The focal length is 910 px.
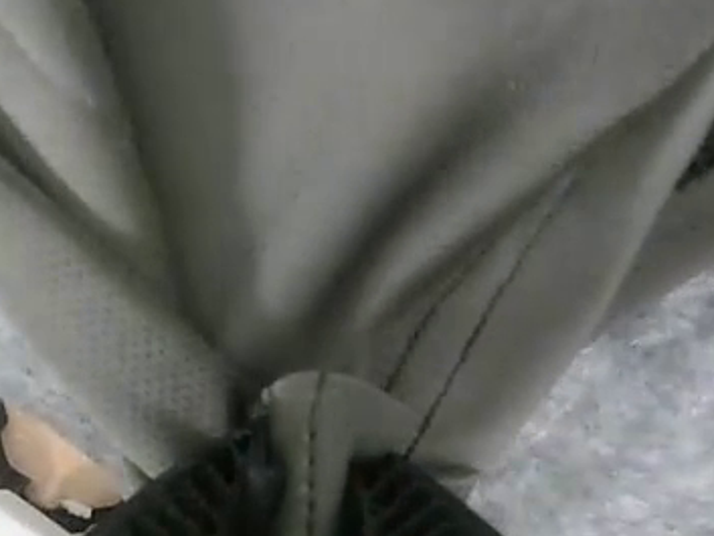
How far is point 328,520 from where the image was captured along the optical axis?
0.124 m

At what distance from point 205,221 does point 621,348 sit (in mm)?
76

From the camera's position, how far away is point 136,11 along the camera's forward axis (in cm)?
13.9

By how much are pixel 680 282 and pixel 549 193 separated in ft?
0.098

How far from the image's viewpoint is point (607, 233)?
12.9cm

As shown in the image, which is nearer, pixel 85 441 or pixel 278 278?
pixel 278 278

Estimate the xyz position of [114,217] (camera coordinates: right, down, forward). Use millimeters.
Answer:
(-39, -8, 146)

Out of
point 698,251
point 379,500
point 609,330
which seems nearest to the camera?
point 379,500

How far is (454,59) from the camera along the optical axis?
5.16 inches

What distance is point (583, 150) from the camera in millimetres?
130

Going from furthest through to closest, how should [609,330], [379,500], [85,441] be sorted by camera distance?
[85,441], [609,330], [379,500]

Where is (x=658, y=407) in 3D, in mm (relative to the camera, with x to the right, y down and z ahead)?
(55, 25, 165)

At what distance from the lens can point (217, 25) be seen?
138 mm

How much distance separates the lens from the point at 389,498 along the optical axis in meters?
0.116

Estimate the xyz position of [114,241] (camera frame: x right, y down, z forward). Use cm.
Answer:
(-3.9, -0.4, 14.8)

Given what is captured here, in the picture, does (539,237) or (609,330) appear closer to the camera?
(539,237)

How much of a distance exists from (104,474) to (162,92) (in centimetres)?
11.4

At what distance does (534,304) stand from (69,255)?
2.79 inches

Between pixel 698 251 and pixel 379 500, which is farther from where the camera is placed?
pixel 698 251

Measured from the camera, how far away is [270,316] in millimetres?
152

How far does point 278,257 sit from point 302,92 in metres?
0.027

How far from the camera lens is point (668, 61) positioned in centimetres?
12.3

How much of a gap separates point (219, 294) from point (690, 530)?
10.3cm
